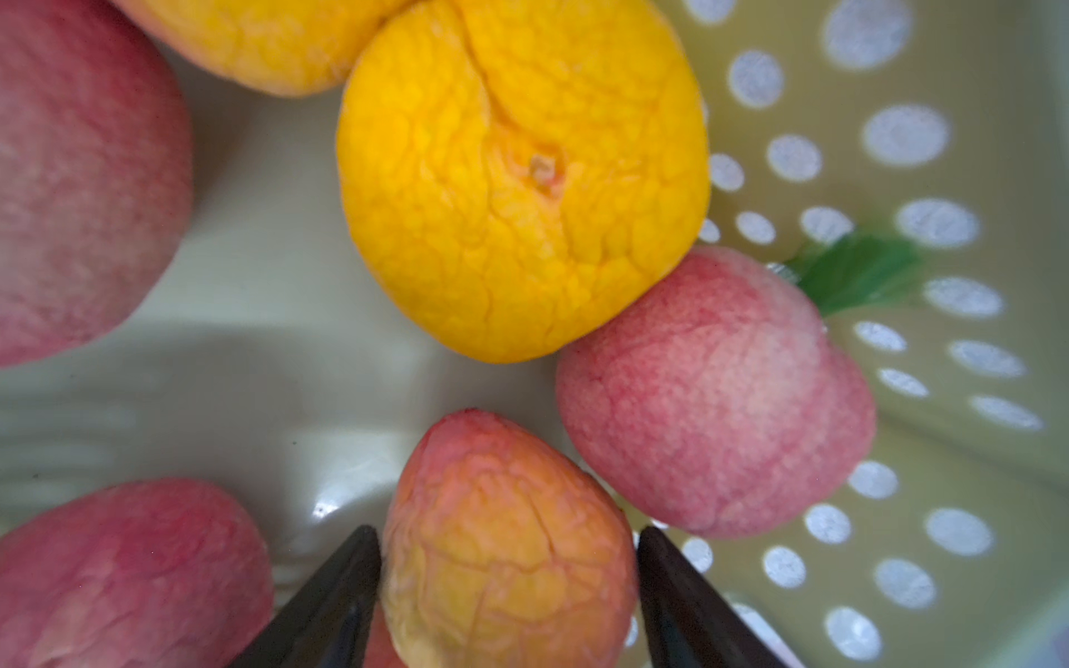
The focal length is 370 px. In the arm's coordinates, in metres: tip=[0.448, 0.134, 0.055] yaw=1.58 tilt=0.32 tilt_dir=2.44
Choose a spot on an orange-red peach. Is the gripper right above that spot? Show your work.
Orange-red peach: at (508, 496)
Where the gripper would land: (513, 547)
Offset right in the picture ≈ -0.004 m
Offset up in the picture ≈ 0.021 m
Picture right, in the arm's axes = (cos(yaw), sin(yaw)) = (cos(1.58), sin(1.58)) = (-0.009, 1.000)
Picture up, in the arm's axes = (-sin(yaw), cos(yaw)) = (-1.000, -0.009)
Move = offset right × picture right + offset up × picture up = -0.004 × (-0.009, 1.000) + 0.021 × (-1.000, -0.009) = (-0.021, -0.004) m
Goal = tip + move = (0.448, 0.134) + (-0.021, -0.004) = (0.427, 0.130) m
Distance to move = √((-0.021)² + (-0.004)²) = 0.021 m
Lined up (within 0.02 m)? 0.021 ≥ 0.02, so no
